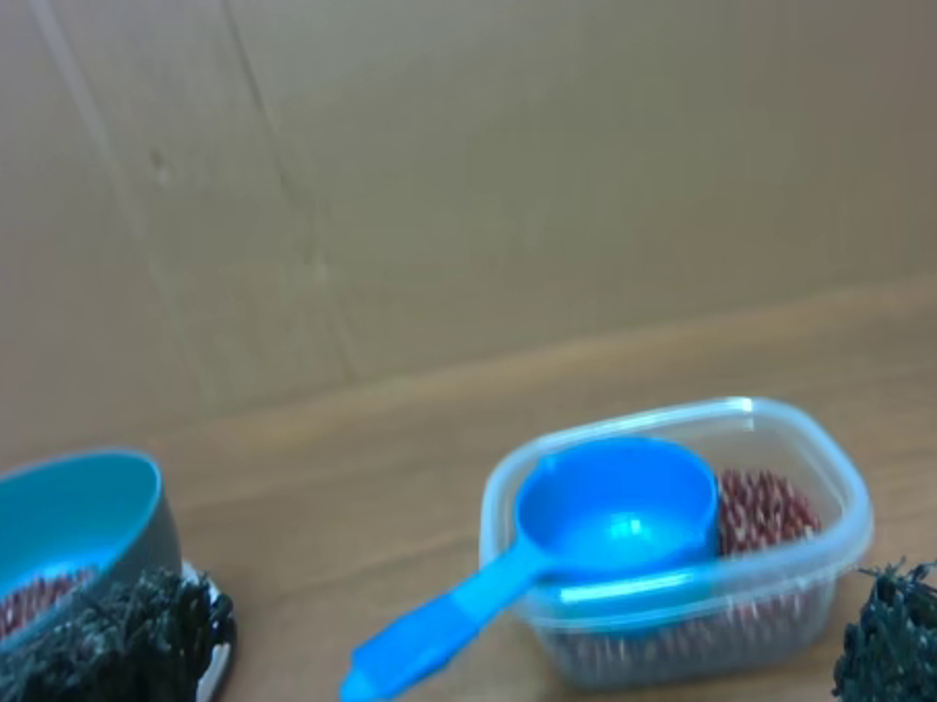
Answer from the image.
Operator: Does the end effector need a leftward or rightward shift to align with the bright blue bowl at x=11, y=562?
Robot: left
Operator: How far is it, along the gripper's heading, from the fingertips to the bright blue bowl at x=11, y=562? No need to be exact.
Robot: 21 centimeters
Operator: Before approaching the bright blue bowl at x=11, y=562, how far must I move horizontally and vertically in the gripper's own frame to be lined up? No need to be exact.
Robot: left by 29 centimeters / down by 18 centimeters
